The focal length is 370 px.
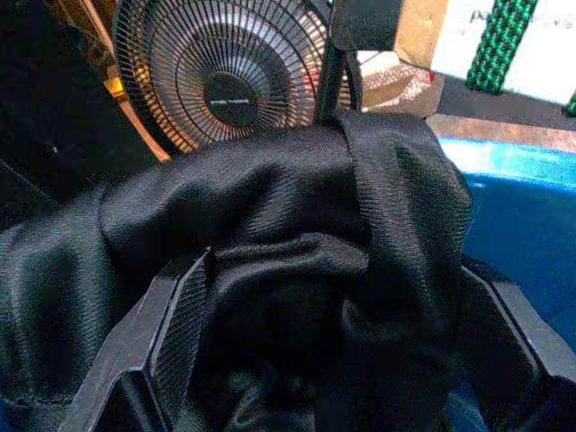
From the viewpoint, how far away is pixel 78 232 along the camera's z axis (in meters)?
0.103

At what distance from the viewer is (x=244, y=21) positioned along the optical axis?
0.359 meters

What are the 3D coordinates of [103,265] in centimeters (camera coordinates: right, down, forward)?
(-5.2, 1.5, 10.2)

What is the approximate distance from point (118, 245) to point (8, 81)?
31.8 cm

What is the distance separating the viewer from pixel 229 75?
403 millimetres

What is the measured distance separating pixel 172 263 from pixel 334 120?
0.060m

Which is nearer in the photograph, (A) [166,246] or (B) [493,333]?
(B) [493,333]

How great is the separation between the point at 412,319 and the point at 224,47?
0.368 metres

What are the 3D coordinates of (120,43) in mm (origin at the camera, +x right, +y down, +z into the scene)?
(-196, -196, 418)

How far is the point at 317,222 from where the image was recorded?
103 mm

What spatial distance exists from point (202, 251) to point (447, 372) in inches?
3.09

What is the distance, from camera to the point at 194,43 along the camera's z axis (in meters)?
0.394

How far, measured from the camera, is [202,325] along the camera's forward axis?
0.342 feet

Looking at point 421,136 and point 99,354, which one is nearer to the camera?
point 99,354

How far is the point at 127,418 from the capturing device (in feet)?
0.223

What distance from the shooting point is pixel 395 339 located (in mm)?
101

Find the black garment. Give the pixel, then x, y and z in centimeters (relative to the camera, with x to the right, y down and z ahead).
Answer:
(298, 270), at (0.3, 1.6, 10.2)
